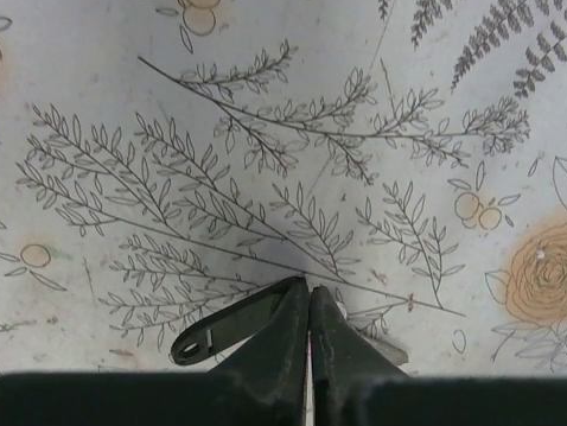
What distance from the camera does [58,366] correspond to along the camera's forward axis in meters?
0.159

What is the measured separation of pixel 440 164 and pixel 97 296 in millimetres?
119

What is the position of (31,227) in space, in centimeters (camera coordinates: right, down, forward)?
(-7.6, 0.4, 14.4)

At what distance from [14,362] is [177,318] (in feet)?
0.184

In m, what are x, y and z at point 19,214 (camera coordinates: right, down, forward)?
(-0.078, 0.001, 0.143)

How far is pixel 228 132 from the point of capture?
140mm

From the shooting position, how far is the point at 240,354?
89mm

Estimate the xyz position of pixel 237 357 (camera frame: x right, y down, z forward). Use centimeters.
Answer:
(-0.9, 2.8, 8.8)

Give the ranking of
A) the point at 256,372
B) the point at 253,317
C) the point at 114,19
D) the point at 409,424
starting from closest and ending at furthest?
the point at 409,424 < the point at 256,372 < the point at 114,19 < the point at 253,317

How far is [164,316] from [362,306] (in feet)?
0.223

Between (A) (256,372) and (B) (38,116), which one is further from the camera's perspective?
(B) (38,116)

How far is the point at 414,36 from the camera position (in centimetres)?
13.6

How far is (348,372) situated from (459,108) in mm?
99

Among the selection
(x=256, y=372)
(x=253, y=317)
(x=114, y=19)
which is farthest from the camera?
(x=253, y=317)

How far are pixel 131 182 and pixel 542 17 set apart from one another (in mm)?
133

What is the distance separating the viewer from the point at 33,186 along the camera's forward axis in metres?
0.141

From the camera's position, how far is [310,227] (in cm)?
15.1

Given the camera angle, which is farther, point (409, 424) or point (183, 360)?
point (183, 360)

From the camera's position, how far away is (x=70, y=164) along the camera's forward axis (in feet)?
0.458

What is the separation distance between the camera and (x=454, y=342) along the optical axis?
0.558 feet

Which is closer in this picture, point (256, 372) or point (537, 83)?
point (256, 372)

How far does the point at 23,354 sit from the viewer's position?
15.7 cm

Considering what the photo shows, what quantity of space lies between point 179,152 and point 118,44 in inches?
1.29
